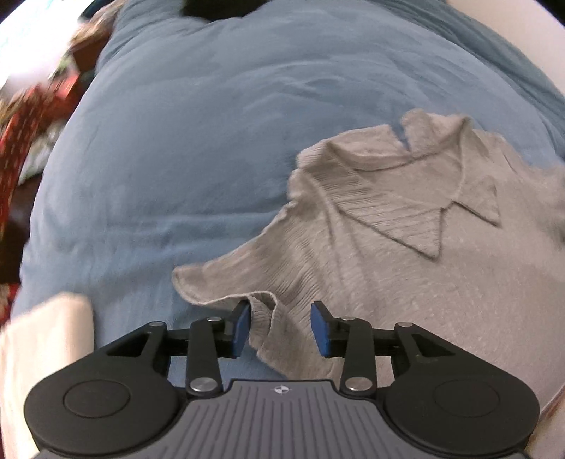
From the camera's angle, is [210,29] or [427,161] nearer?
[427,161]

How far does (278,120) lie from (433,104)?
27.6cm

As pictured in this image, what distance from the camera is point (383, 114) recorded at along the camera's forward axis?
0.35 metres

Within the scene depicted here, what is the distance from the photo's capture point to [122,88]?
1.247 ft

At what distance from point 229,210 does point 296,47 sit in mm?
423

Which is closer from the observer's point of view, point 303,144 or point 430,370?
point 430,370

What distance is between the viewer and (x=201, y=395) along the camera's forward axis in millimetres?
65

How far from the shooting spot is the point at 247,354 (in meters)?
0.20

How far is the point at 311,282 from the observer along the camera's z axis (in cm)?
23.0

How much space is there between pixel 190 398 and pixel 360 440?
4.8cm

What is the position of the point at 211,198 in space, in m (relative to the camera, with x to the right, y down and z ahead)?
(-0.078, -0.055, 0.280)

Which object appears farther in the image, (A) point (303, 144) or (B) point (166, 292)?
(A) point (303, 144)

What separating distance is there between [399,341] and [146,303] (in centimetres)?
21.7

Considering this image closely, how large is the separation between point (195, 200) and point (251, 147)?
10.2cm

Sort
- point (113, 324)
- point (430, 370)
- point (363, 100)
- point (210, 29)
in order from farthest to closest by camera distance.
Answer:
point (210, 29) → point (363, 100) → point (113, 324) → point (430, 370)

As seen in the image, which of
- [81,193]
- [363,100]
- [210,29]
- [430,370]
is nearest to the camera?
[430,370]

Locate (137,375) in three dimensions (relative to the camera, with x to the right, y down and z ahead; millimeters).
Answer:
(-46, 40, 67)

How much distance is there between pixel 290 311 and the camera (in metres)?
0.22

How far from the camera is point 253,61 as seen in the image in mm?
418

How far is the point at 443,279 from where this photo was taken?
235mm

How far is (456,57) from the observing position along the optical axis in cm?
40.9

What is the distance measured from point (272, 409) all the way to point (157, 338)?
59 millimetres

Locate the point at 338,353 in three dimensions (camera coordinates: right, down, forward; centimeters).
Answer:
(2.5, 4.8, 11.5)
